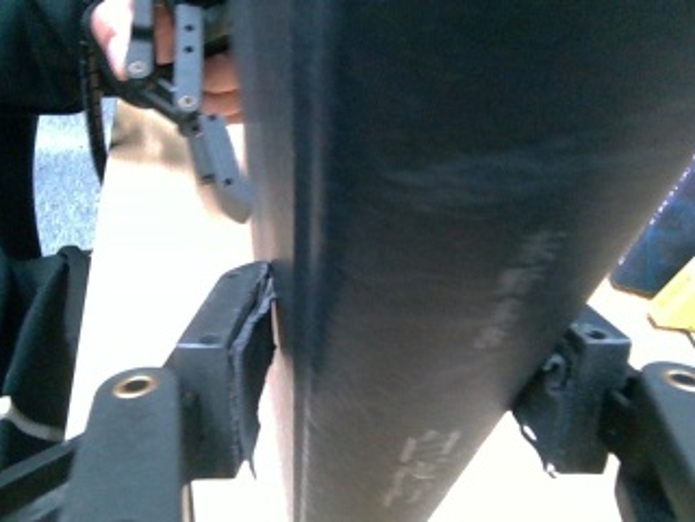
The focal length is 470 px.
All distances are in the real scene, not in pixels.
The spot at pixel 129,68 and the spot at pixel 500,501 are 0.231m apart.
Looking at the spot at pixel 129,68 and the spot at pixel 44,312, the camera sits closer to the spot at pixel 129,68.
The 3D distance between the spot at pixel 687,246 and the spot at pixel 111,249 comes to 0.320m.
